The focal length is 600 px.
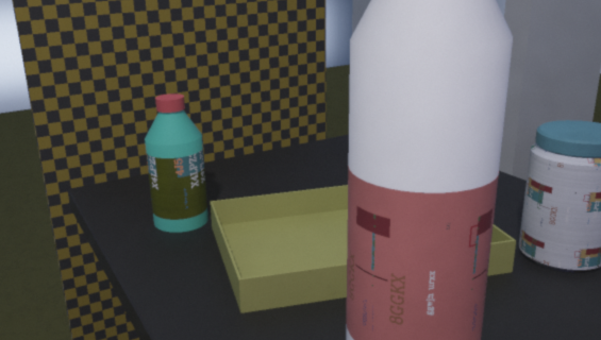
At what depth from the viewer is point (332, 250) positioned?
597 millimetres

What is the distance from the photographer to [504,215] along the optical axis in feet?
2.227

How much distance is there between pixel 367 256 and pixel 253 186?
0.418 metres

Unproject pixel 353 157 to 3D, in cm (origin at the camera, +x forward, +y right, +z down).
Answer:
(36.0, 3.1, -0.7)

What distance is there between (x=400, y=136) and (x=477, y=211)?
0.210 feet

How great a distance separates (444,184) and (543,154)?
251mm

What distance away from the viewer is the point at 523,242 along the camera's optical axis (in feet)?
1.906

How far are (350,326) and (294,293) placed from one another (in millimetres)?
112

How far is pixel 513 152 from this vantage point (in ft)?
9.252

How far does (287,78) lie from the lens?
111.0 centimetres

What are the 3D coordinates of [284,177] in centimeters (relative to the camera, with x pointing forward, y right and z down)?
(79.8, -2.2, 1.1)

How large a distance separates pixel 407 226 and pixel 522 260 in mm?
285

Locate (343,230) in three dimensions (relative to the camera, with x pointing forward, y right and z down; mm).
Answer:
(640, 44, 64)

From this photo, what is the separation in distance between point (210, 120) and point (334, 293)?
1.977 ft

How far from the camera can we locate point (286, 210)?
26.38 inches

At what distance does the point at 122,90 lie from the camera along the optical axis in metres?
0.959

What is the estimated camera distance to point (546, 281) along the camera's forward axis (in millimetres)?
546

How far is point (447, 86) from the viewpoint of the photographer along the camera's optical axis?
314 mm
